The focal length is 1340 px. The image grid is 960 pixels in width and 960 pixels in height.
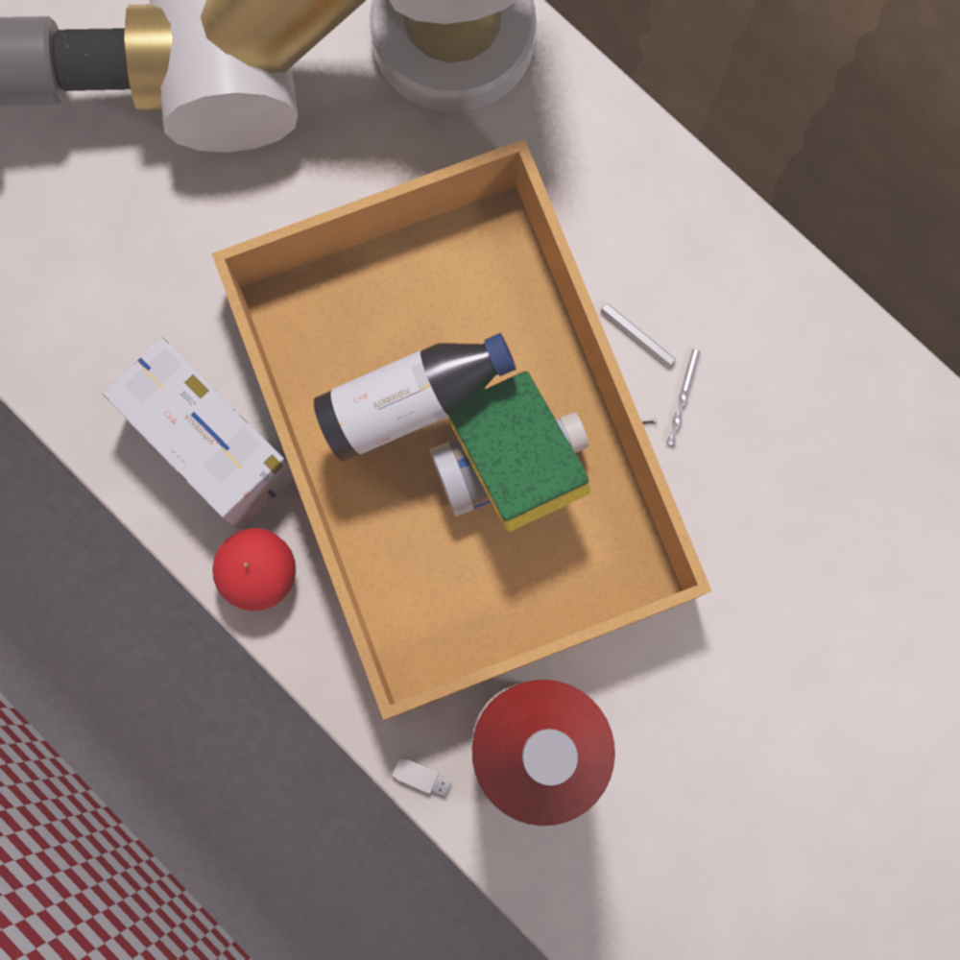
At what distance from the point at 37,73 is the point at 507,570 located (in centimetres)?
53.0

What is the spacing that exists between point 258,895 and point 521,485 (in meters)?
0.91

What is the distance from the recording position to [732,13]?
47.65 inches

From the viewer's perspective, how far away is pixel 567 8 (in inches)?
57.34

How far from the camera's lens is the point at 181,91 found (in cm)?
101.8

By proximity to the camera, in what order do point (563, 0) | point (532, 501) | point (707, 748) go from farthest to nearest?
point (563, 0) > point (707, 748) > point (532, 501)

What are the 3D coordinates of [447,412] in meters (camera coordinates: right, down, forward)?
(-0.024, -0.050, 0.986)

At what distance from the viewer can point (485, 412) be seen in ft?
3.31

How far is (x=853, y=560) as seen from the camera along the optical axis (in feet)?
3.51

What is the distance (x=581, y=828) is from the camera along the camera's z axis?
1.03 m

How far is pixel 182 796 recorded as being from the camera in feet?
5.53

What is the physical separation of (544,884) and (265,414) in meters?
0.43

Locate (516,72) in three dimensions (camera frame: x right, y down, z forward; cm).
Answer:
(3.1, -33.8, 110.9)

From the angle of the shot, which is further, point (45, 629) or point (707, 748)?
point (45, 629)

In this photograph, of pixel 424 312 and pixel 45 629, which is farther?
pixel 45 629

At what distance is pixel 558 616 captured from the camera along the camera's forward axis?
105.8 centimetres

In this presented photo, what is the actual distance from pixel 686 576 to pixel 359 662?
0.27 meters
